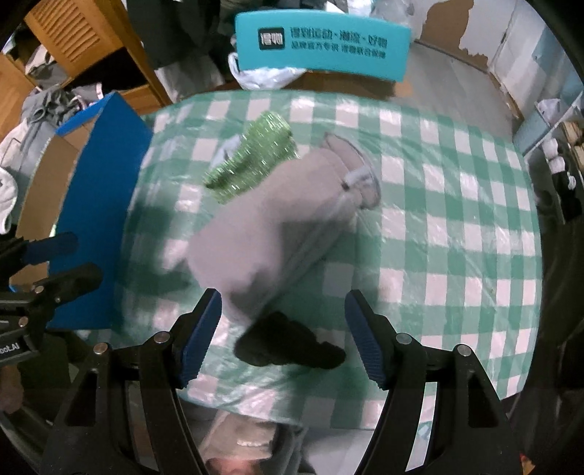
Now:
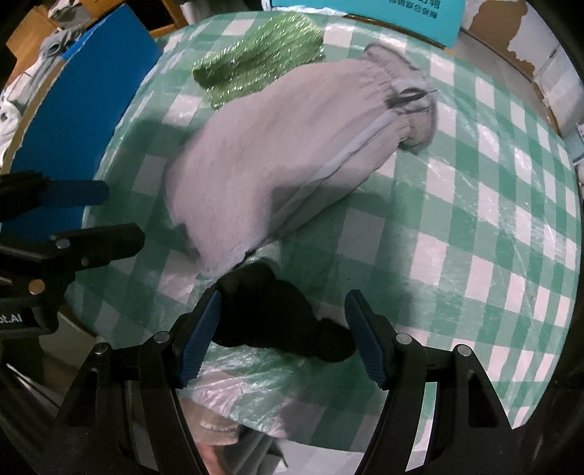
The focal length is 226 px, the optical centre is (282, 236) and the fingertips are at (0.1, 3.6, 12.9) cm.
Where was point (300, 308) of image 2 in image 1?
[306, 336]
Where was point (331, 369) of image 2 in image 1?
[333, 373]
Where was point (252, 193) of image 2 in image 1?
[260, 266]
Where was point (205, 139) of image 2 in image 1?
[218, 228]
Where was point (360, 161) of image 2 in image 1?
[329, 233]
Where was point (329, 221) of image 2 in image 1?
[314, 274]
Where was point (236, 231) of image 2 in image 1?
[252, 293]
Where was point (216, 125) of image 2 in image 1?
[225, 218]
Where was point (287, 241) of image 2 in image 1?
[288, 294]
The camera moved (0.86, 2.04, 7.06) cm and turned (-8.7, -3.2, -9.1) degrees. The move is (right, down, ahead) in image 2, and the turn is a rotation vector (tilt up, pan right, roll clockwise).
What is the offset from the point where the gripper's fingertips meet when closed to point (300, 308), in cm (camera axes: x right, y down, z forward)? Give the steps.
In image 1: (306, 336)
Lens distortion: small
Corrected for the turn = (306, 336) rotated by (8.7, 3.2, 9.1) degrees = (304, 301)
Parallax in y = 301 - 308 = -7 px, too small to triangulate
Estimated depth ≈ 11.9 cm
Right of the camera = (x - centre x) · depth / focal length = (300 - 282) · 11.9 / 226 = 0.9 cm
Down from the camera = (y - centre y) · depth / focal length = (308 - 236) · 11.9 / 226 = 3.8 cm
From the fingertips = (right, down, depth) - fingertips = (0.9, 3.8, 11.9) - (0.1, 3.6, 12.9) = (0.8, 0.2, -1.0) cm
Would the fingertips close on that exact spot? yes
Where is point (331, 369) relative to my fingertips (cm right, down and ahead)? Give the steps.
In image 1: (333, 373)
Lens distortion: too large to triangulate
Estimated depth ≈ 12.7 cm
Right of the camera ≈ 3.2 cm
Down from the camera ≈ 8.7 cm
From the fingertips = (right, down, depth) - fingertips = (3.2, 8.7, 12.7) - (0.1, 3.6, 12.9) = (3.1, 5.1, -0.2) cm
Would the fingertips close on that exact spot? no
